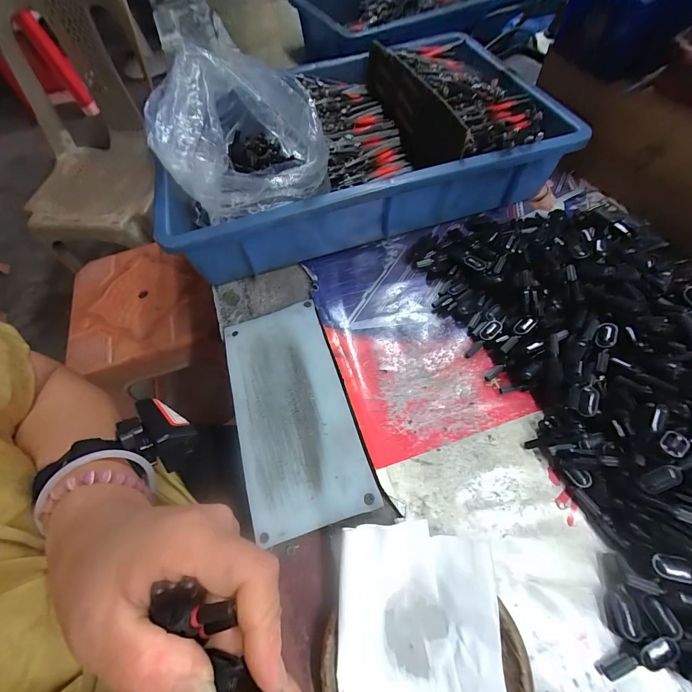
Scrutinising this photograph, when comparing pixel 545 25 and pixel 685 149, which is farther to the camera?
pixel 545 25

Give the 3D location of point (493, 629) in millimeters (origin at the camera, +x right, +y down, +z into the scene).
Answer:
(87, 168, 193)

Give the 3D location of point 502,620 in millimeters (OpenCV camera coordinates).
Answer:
(94, 164, 194)

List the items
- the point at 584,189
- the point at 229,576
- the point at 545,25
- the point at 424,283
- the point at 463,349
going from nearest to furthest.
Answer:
the point at 229,576 < the point at 463,349 < the point at 424,283 < the point at 584,189 < the point at 545,25

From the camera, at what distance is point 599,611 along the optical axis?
0.680ft

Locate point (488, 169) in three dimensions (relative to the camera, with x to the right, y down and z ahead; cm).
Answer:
(14.0, -17.4, 32.1)

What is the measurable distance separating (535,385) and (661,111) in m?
0.301

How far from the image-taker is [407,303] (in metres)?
0.335

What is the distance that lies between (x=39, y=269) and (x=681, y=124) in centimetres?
200.3

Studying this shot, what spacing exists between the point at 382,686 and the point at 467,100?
1.640ft

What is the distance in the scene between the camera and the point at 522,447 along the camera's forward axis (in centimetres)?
25.8

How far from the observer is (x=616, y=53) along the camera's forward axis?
32.6 cm

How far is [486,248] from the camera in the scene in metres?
0.337

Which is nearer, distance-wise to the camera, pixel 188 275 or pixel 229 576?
pixel 229 576

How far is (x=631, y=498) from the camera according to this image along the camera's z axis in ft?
0.706

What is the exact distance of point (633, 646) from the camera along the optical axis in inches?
7.63

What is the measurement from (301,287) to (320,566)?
0.255 meters

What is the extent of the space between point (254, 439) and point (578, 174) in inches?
19.26

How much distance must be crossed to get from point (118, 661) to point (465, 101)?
495mm

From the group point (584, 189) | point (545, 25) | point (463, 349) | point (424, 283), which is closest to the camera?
point (463, 349)

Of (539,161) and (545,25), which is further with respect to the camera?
(545,25)

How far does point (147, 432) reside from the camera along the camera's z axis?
246mm

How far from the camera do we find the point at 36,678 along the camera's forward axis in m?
0.179
